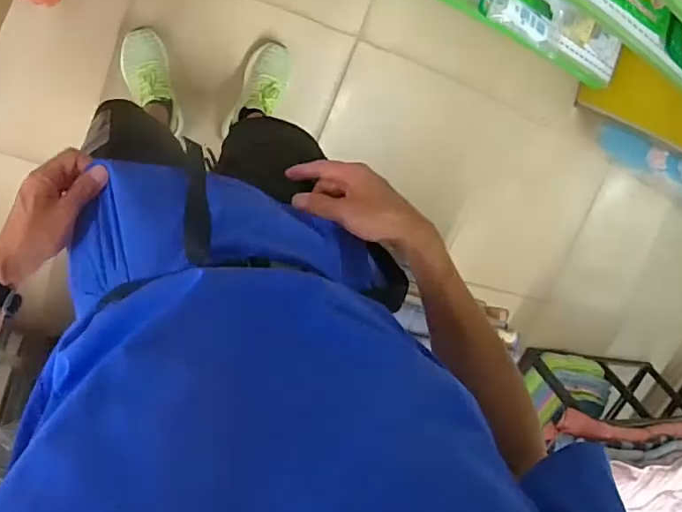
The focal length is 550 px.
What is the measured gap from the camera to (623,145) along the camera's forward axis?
1.762m

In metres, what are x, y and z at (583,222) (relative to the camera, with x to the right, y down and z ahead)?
(1.066, -0.094, 2.193)

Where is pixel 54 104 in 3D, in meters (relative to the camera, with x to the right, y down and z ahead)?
(-0.766, -0.404, 1.279)

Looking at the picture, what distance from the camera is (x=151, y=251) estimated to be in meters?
0.445

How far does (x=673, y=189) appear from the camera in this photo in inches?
63.44

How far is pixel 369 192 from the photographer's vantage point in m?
0.532

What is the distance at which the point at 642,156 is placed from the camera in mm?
1644

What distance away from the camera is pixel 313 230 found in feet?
1.689

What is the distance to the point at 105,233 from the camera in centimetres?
45.6

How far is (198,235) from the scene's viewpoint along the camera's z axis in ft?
1.361

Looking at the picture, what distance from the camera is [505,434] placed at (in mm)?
432
